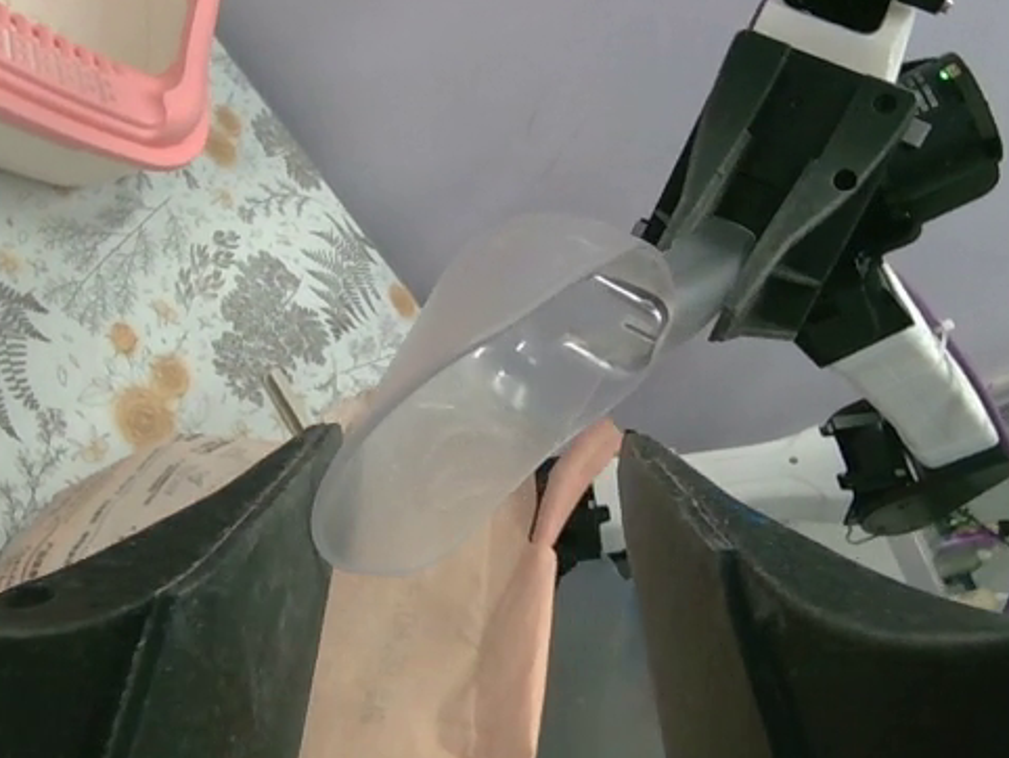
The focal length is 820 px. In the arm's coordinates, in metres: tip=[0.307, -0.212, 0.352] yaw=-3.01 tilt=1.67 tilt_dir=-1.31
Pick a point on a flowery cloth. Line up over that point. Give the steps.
Flowery cloth: pixel (32, 331)
Going straight down, the gripper lands at: (466, 455)
Gap right in the picture ≈ -0.008 m
Gap up in the picture ≈ 0.254 m
Picture right, in the arm's axes = (cos(yaw), sin(yaw)) = (cos(-3.01), sin(-3.01)) = (-0.991, -0.131)
Picture up, in the arm's axes = (-sin(yaw), cos(yaw)) = (0.131, -0.991)
Move = gap right · picture right + gap up · picture up = -0.008 · (-0.991, -0.131) + 0.254 · (0.131, -0.991) = (0.041, -0.251) m
Goal = tip + move = (0.307, -0.212) + (0.041, -0.251) = (0.348, -0.463) m
Length of the move = √(0.041² + (-0.251)²) = 0.254 m
Lined up before the move (within 0.02 m)? 0.254 ≥ 0.02, so no
